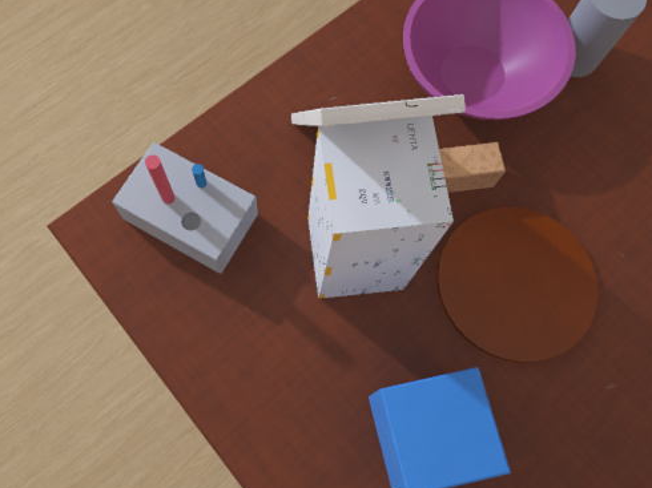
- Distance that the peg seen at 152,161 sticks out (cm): 5.3 cm
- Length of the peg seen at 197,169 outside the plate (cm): 2.1 cm
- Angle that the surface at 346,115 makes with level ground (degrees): 27°
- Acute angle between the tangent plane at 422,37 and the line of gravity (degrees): 36°
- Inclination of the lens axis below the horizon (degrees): 73°
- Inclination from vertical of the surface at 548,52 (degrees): 33°
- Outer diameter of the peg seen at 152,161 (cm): 0.8 cm
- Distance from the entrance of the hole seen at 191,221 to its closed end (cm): 0.6 cm
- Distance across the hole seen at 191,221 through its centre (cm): 1.1 cm
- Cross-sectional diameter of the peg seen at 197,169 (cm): 0.6 cm
